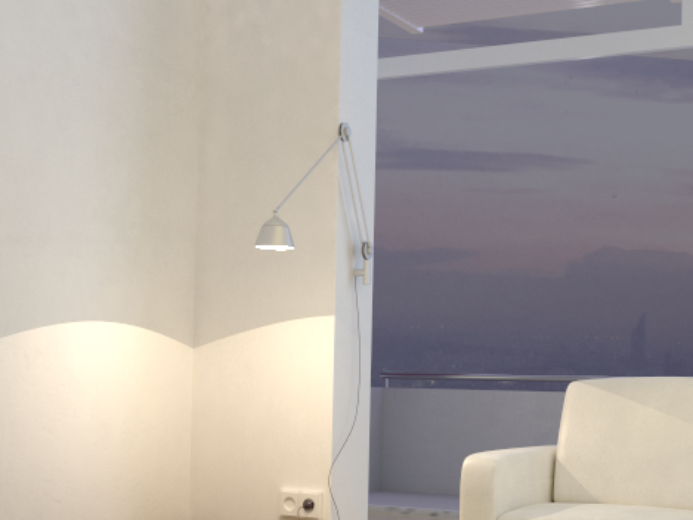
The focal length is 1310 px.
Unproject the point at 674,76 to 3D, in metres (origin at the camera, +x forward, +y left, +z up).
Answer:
(12.91, -3.17, 1.77)

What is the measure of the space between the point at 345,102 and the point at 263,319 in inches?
38.8

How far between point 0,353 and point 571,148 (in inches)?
343

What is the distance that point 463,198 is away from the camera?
1235 centimetres

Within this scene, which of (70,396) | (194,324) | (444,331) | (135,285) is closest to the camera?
(70,396)

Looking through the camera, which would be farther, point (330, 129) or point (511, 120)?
point (511, 120)

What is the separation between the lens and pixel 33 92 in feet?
16.1

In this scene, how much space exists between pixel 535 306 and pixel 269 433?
717 centimetres

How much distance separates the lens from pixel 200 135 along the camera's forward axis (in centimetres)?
588

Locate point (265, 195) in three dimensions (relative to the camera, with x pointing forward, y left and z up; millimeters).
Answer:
(5697, 353, 276)

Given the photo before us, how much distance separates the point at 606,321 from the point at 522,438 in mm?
3902

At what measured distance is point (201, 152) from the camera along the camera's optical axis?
5.87 meters

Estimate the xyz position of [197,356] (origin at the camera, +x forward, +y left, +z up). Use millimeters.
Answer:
(5786, 663, -430)

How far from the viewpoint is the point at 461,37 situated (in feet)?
42.4

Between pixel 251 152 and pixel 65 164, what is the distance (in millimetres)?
958

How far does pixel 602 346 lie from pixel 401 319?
1991 millimetres

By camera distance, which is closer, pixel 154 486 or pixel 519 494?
pixel 519 494

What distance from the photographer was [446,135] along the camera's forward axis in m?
12.4

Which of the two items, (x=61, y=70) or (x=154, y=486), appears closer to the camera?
(x=61, y=70)

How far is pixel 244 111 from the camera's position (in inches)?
228

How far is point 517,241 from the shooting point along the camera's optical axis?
40.8 ft

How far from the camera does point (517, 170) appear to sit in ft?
41.0

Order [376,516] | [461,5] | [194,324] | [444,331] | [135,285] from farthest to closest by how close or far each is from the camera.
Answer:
1. [444,331]
2. [461,5]
3. [376,516]
4. [194,324]
5. [135,285]
